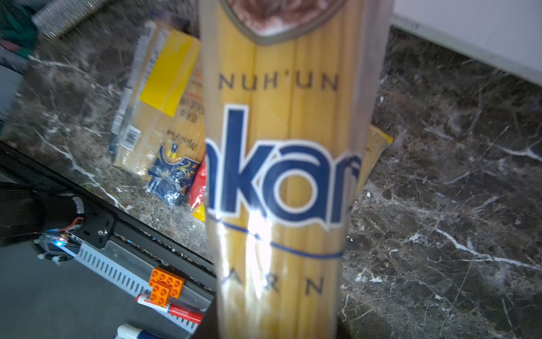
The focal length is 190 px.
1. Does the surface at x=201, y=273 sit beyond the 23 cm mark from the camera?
yes
